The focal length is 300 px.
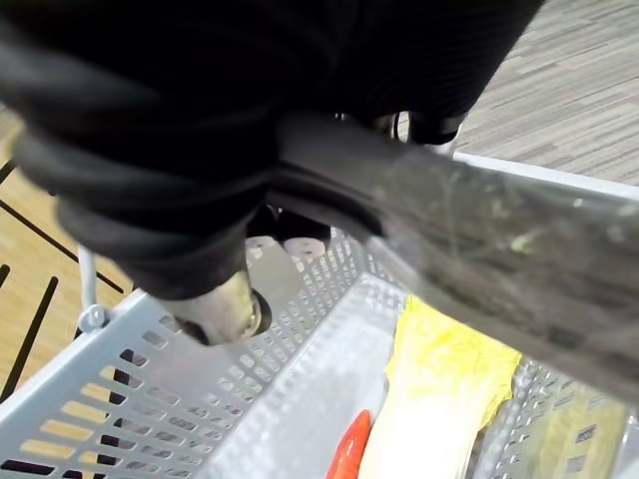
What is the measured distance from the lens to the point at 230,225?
6.3 cm

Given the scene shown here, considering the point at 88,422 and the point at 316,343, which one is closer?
the point at 88,422

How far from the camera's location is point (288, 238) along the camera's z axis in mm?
96

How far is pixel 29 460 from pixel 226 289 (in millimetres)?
185

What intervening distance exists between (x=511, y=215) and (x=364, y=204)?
0.99 inches

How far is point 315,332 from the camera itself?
33.2cm

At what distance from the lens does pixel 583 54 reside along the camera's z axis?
1.087 meters

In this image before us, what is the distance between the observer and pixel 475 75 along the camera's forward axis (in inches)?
2.66

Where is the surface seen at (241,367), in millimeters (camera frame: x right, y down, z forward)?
(-63, 105, 269)

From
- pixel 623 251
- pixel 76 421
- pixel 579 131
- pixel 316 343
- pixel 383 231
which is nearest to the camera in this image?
pixel 623 251

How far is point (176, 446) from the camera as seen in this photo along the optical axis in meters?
0.234

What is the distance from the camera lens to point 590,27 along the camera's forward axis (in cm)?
121.5

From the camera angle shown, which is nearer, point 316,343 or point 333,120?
point 333,120

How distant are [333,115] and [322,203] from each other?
1.8 cm

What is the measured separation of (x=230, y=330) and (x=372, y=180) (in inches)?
2.35

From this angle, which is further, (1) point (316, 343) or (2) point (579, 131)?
(2) point (579, 131)

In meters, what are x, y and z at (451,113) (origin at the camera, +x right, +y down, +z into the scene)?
(0.038, -0.037, 0.082)

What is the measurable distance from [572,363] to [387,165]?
2.00 inches

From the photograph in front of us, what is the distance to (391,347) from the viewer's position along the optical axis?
320mm

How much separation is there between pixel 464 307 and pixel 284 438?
0.943ft

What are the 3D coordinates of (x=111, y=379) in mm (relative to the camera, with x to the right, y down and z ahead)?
(-120, 77, 179)

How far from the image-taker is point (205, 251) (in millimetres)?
64

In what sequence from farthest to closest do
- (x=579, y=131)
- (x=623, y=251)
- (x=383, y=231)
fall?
(x=579, y=131), (x=383, y=231), (x=623, y=251)
